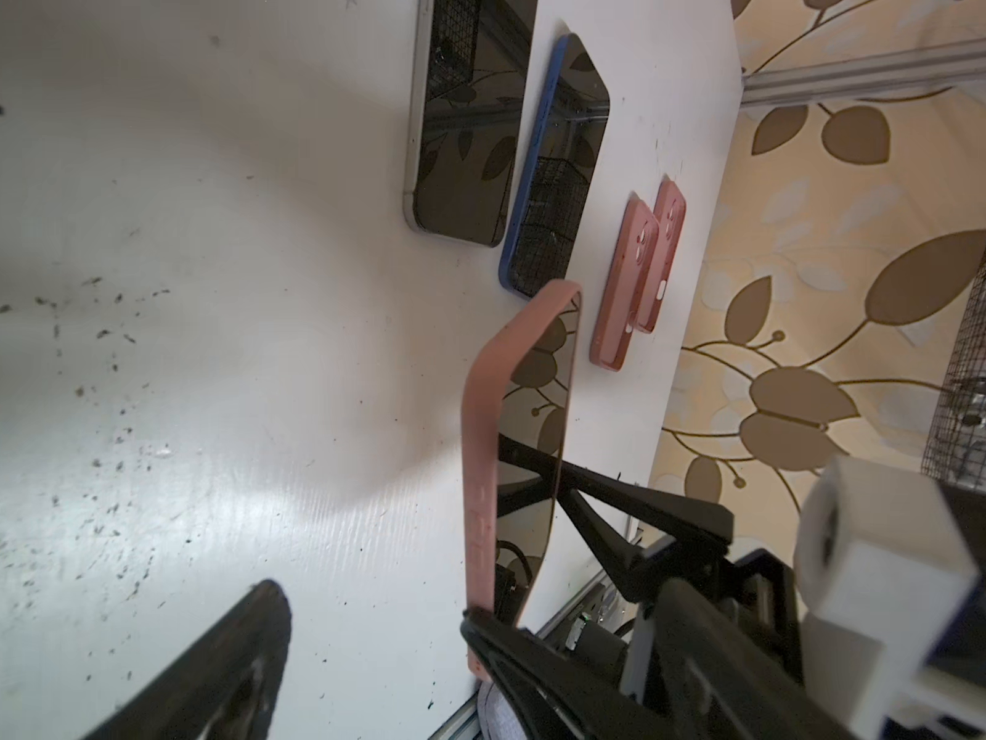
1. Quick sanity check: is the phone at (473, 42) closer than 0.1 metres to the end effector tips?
Nope
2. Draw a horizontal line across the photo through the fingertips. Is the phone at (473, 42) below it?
Nope
